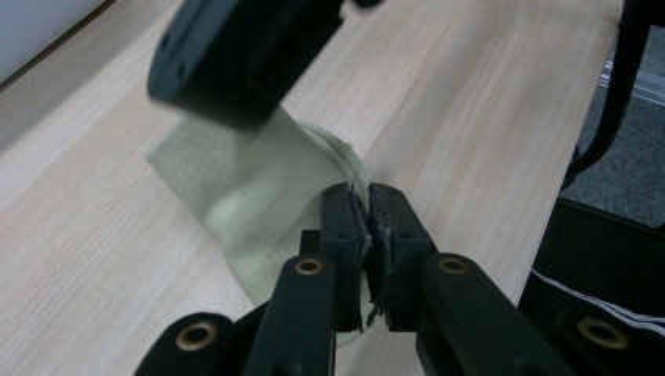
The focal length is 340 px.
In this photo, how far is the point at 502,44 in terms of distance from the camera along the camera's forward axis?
0.17 m

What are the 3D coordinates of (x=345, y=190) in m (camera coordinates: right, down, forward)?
(0.004, 0.001, 0.101)

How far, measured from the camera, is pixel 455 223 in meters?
0.13

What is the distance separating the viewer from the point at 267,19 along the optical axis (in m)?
0.06

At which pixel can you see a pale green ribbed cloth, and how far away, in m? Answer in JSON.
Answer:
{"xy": [253, 179], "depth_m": 0.100}

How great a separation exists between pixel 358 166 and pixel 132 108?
115mm

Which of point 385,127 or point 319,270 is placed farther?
point 385,127

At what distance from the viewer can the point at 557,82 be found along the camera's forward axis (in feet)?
0.52

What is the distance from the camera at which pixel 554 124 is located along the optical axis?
0.489 feet

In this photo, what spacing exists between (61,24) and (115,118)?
58mm

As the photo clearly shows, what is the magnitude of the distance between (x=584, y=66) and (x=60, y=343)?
247 millimetres

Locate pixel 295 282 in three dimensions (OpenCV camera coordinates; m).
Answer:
(-0.007, 0.017, 0.062)

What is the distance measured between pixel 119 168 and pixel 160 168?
0.07 m

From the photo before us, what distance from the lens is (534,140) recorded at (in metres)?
0.15

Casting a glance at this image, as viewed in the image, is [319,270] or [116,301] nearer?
[319,270]

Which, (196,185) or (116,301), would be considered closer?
(196,185)

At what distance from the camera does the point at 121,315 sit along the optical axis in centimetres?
12.1

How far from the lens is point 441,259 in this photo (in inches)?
2.69
